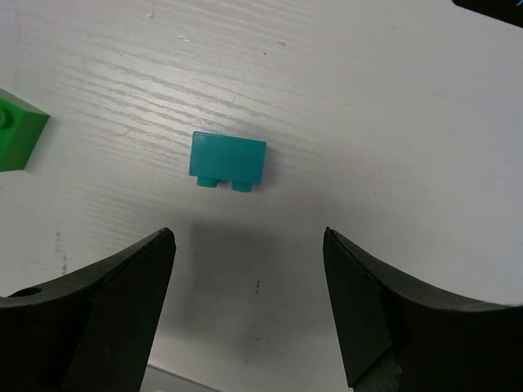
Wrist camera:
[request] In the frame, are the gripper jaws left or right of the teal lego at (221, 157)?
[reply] Right
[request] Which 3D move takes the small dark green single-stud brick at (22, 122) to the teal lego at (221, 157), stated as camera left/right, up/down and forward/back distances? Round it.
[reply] Right by 9 cm, down by 2 cm and back by 0 cm
